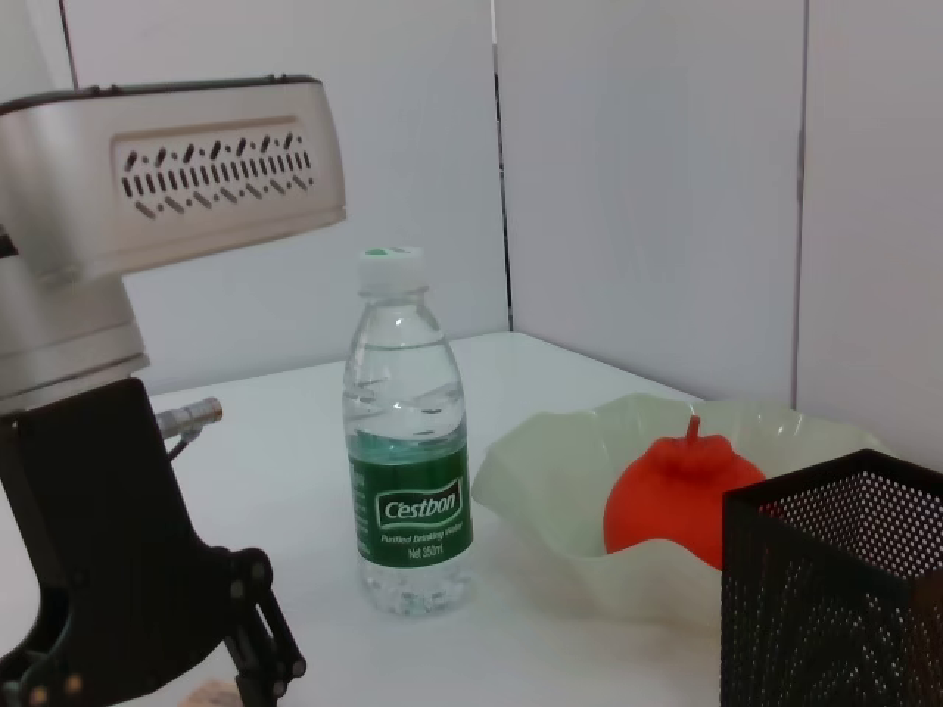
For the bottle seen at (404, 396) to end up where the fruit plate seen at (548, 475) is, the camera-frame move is 7.5 centimeters to the right, 5.1 centimeters down and 10.6 centimeters forward.
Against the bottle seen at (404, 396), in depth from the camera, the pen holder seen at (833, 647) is closer.
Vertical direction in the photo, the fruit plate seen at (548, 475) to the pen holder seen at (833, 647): down.
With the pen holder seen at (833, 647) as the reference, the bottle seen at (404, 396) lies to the left in the picture.
